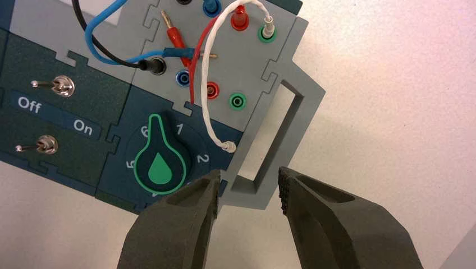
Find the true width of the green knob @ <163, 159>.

38 mm, roughly.

